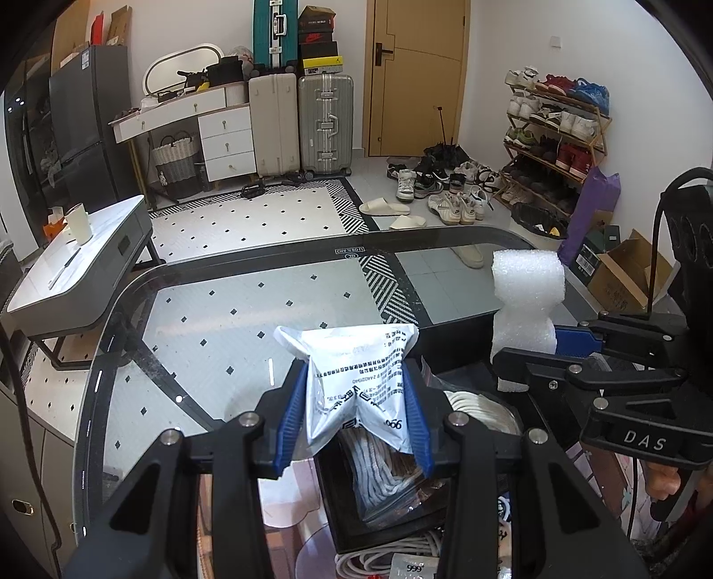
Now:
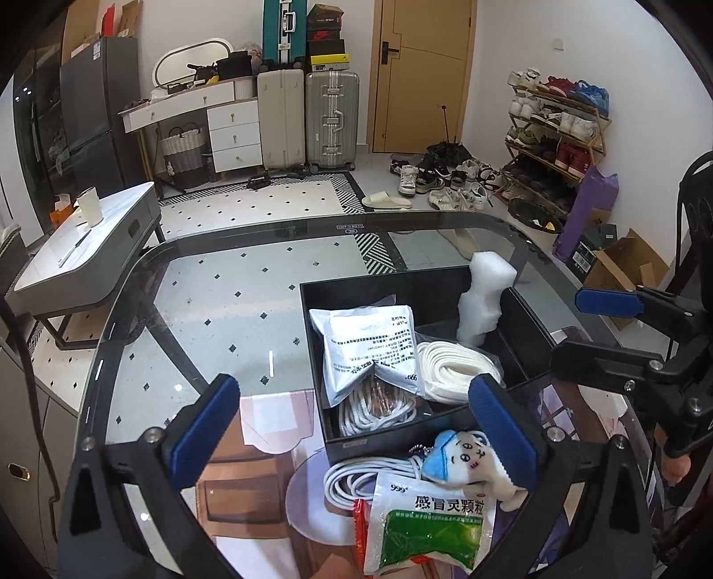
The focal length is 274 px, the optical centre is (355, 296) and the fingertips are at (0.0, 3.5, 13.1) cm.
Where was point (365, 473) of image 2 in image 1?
[379, 552]
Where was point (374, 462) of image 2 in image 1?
[388, 542]
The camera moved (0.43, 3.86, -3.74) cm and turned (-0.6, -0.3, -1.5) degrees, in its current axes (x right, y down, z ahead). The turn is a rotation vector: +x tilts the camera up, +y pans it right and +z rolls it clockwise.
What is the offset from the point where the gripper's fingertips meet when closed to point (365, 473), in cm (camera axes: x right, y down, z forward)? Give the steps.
Same point in image 1: (379, 552)
Lens distortion: too large to triangulate
Depth by eye ~ 14.7 cm
Right of the camera ~ 0.6 cm
Down from the camera ~ 11.2 cm
Offset = (right, down, depth) - fingertips = (0.6, 11.2, 14.7) - (0.0, 3.5, 13.1) = (0.6, 7.7, 1.6) cm
Would closing now pinch that exact spot? no
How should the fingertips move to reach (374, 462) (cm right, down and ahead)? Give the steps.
Same point in image 1: (388, 542)
Lens distortion: too large to triangulate
Depth by eye ~ 14.8 cm
Right of the camera ~ 1.2 cm
Down from the camera ~ 10.4 cm
Offset = (right, down, depth) - fingertips = (1.2, 10.4, 14.8) - (0.0, 3.5, 13.1) = (1.2, 6.9, 1.7) cm
Would closing now pinch that exact spot? no
